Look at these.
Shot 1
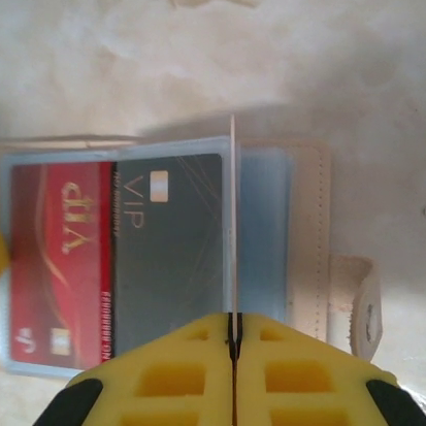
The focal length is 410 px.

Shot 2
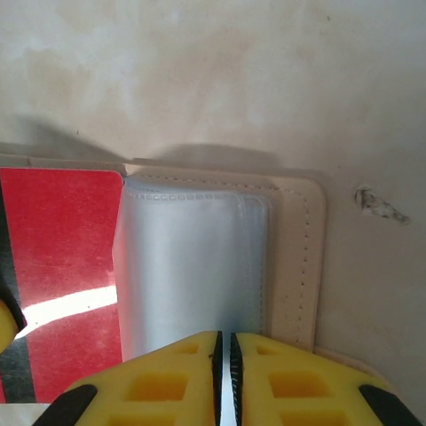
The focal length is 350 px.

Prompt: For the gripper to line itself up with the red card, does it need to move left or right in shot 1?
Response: left

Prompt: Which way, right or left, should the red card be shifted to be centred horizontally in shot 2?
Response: right

